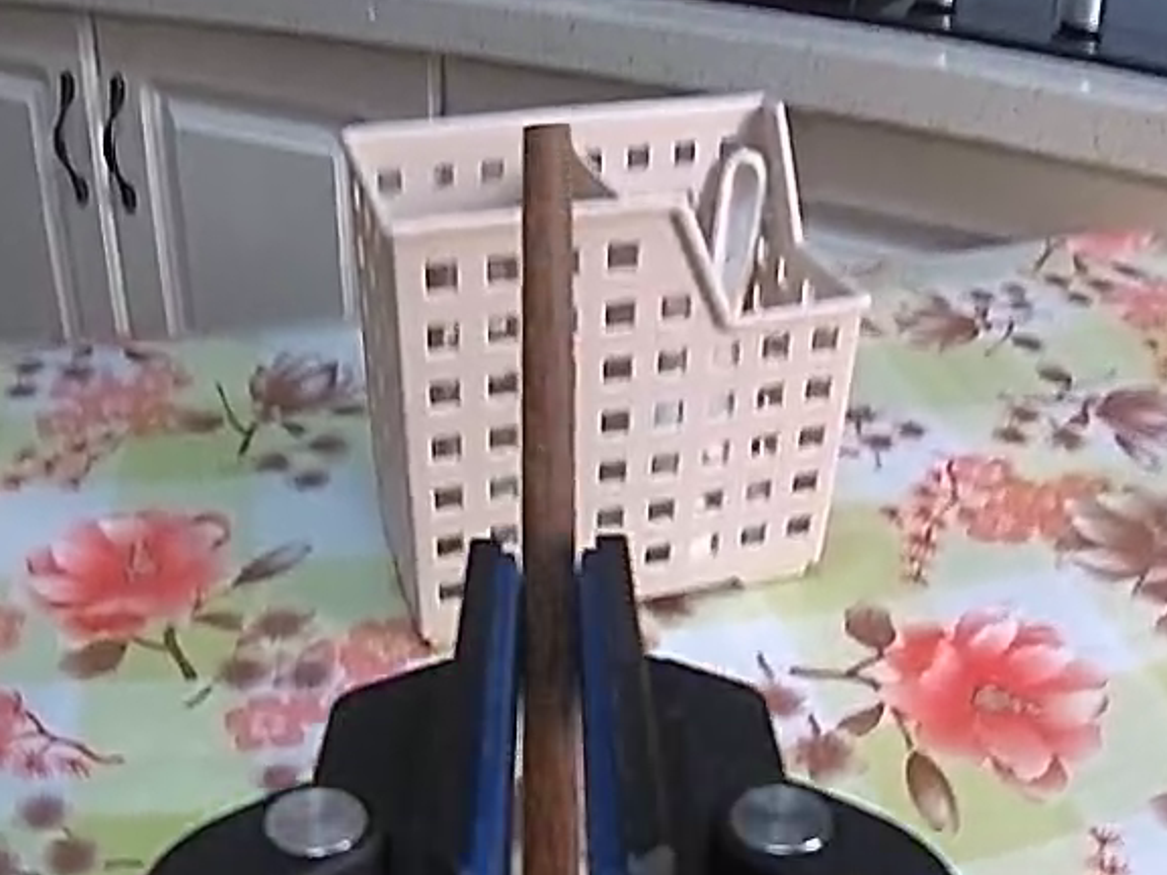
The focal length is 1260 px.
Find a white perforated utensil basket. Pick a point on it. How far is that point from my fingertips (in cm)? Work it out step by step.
Where the fingertips would meet: at (548, 599), depth: about 13.1 cm
White perforated utensil basket: at (708, 389), depth: about 37.0 cm
Ahead = object depth - fingertip depth = 37.0 - 13.1 = 23.9 cm
Right of the fingertips: about 4.7 cm
Down from the fingertips: about 0.0 cm
Straight-line distance = sqrt(ahead^2 + right^2 + down^2) = sqrt(23.9^2 + 4.7^2 + 0.0^2) = 24.4 cm
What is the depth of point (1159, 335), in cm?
58.5
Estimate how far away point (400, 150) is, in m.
0.390
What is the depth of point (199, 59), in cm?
100.1
